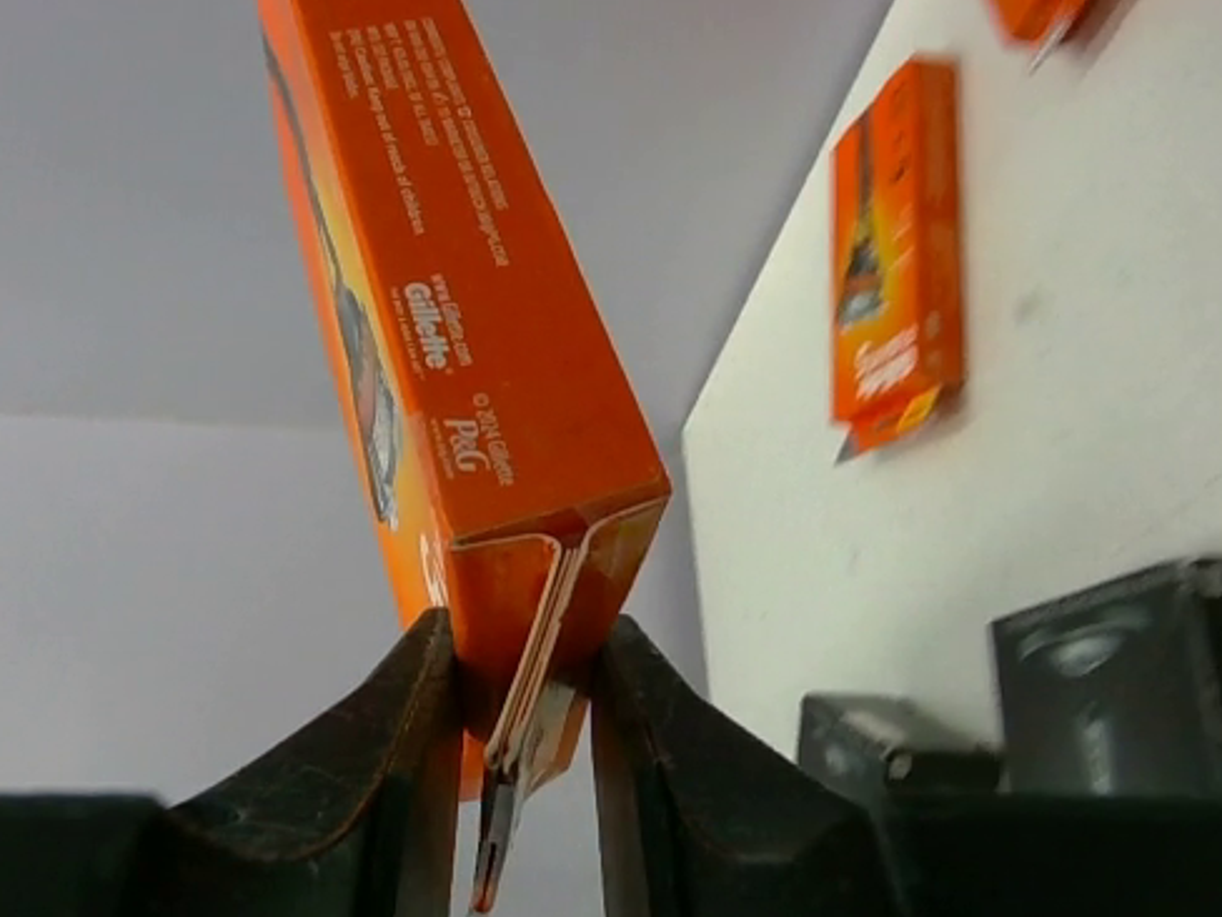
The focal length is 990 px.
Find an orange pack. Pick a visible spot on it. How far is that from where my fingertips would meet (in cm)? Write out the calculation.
Where the fingertips would meet: at (514, 622), depth ≈ 14.9 cm
Orange pack: at (897, 186), depth ≈ 51.1 cm
Ahead = object depth - fingertip depth = 51.1 - 14.9 = 36.2 cm
Right of the fingertips ≈ 19.2 cm
Down from the fingertips ≈ -18.1 cm
Straight-line distance = sqrt(ahead^2 + right^2 + down^2) = sqrt(36.2^2 + 19.2^2 + (-18.1)^2) = 44.8 cm
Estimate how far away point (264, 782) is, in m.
0.08
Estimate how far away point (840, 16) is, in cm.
60.1
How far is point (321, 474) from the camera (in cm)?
93.6
